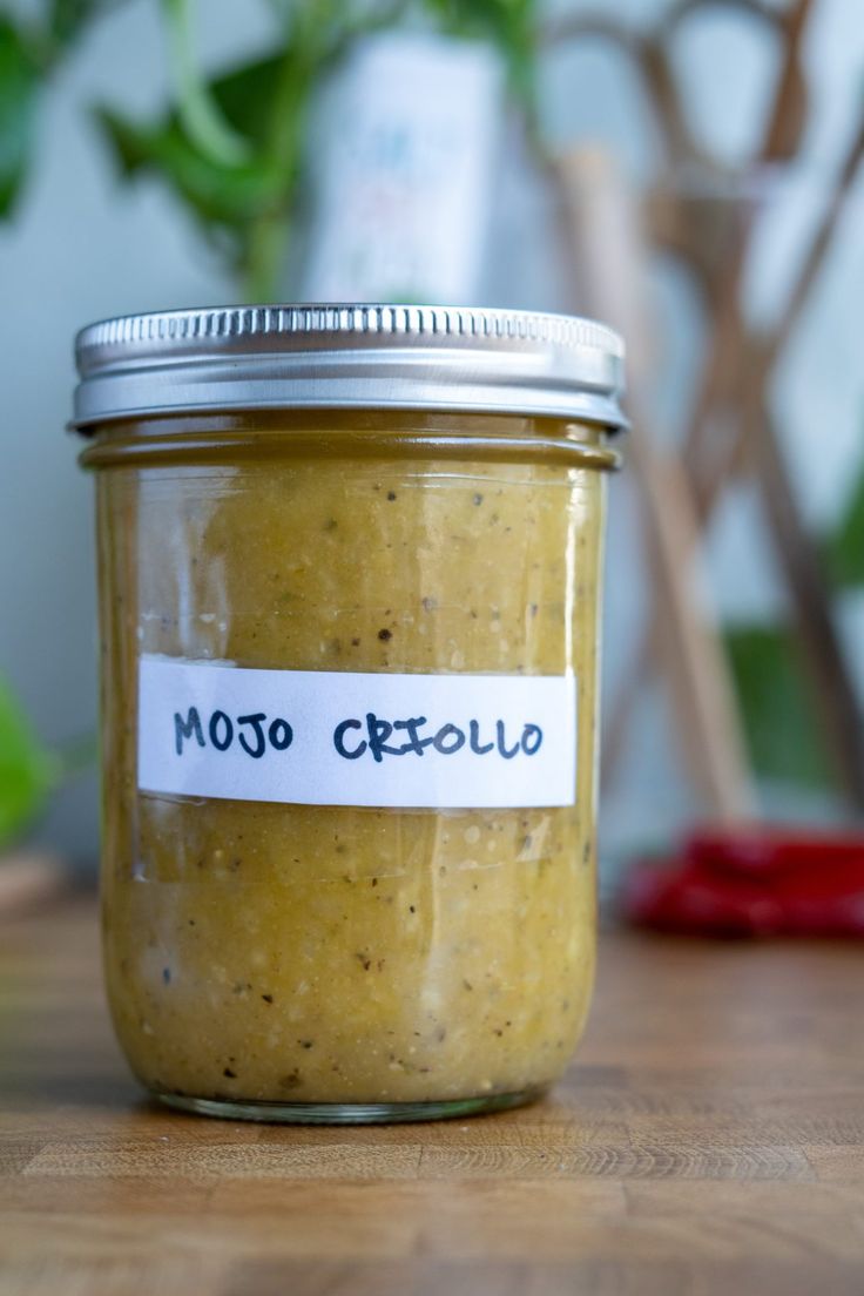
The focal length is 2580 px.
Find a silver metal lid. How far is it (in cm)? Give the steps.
Location: (349, 363)
Opposite edges: (76, 359), (621, 363)
Span in the image = sqrt((621 - 76)^2 + (363 - 359)^2) = 545 px
Actual span: about 8.7 cm
Distance = focal length * actual span / span in the image = 2580 * 8.7 / 545 = 41.2 cm
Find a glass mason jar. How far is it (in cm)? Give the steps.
Location: (348, 701)
Opposite edges: (348, 312), (348, 1116)
Span in the image = 1116 - 312 = 804 px
Actual span: about 12.9 cm
Distance = focal length * actual span / span in the image = 2580 * 12.9 / 804 = 41.4 cm
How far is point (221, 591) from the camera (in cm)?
41.2
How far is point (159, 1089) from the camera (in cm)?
43.0
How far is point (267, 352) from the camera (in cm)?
40.7
